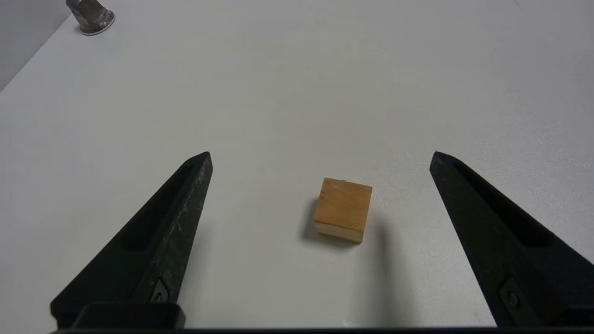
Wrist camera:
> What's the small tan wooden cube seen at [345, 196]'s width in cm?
2.6 centimeters
